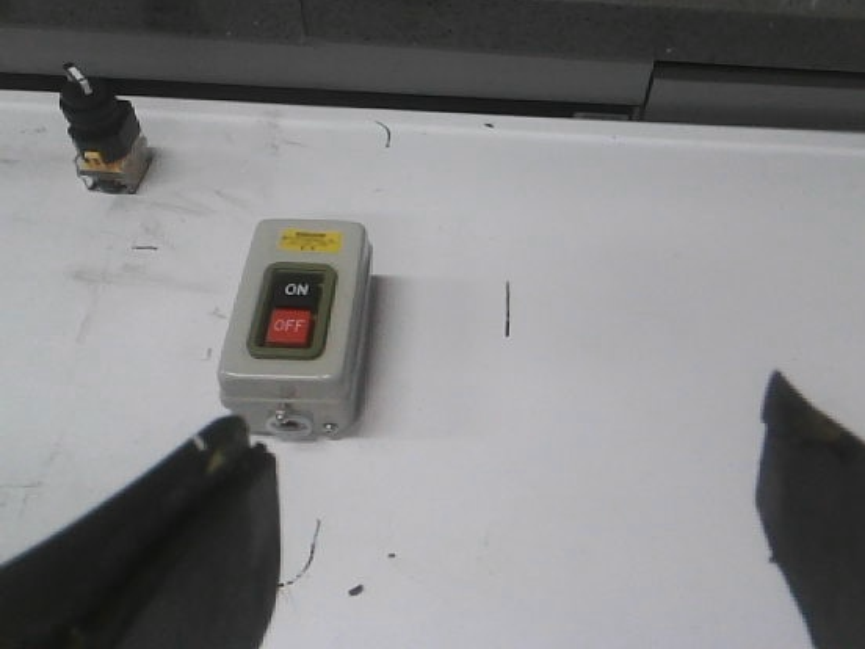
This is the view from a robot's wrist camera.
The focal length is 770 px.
[request] Compute the lateral displacement of the grey switch box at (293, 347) from the center of the fingertips.
[reply] 9.4 cm left
[request] how far is the grey switch box in front of gripper along the direction its pointing
[reply] 20.6 cm
